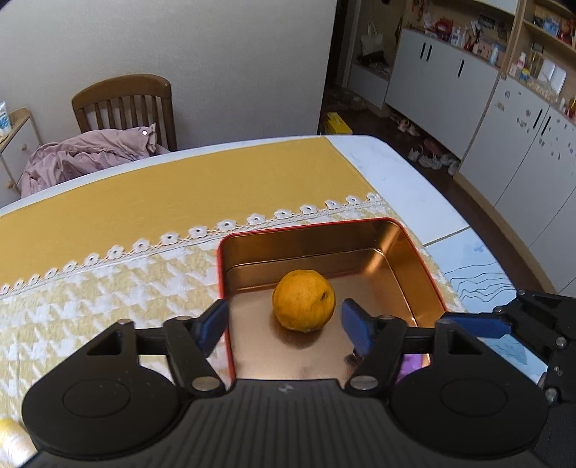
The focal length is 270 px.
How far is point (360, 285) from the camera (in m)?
0.285
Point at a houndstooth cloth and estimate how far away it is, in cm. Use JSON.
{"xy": [108, 288], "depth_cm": 25.0}
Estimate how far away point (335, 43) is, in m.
2.330
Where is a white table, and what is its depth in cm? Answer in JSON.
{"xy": [396, 180], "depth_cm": 42.2}
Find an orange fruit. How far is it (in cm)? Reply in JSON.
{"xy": [303, 301], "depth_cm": 20.7}
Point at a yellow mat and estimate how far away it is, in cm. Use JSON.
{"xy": [180, 187], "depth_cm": 35.6}
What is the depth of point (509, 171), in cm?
130.5
